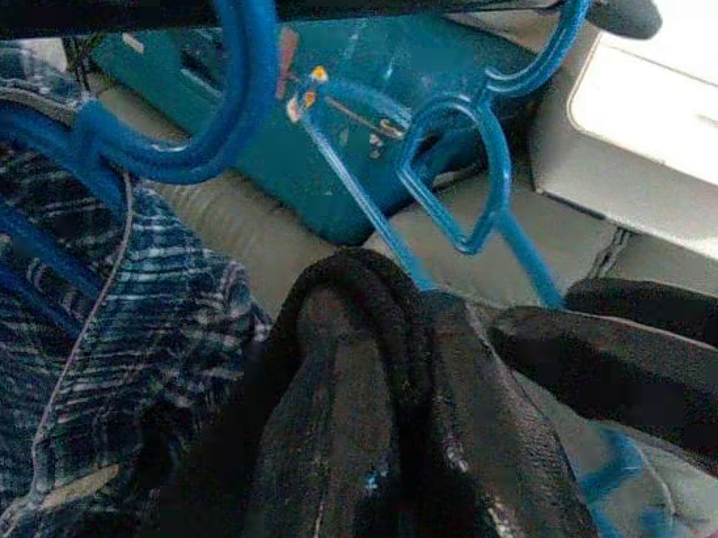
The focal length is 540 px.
Prompt: Distance of the plaid shirt seen at (49, 359) relative to point (567, 267)? Answer in metres. Tell me briefly.
Response: About 0.483 m, straight-line.

Prompt: Nearer to camera: point (537, 117), or the plaid shirt seen at (49, 359)? Tell me briefly.
Response: Going with the plaid shirt seen at (49, 359).

Prompt: How far off is point (101, 240) from whoever took this picture? Answer in metres. Tell me briefly.
Response: Depth: 0.178 m.

Prompt: How far back from the lens is point (25, 164)? Answer in metres. Tell me briefly.
Response: 0.171 m or so.

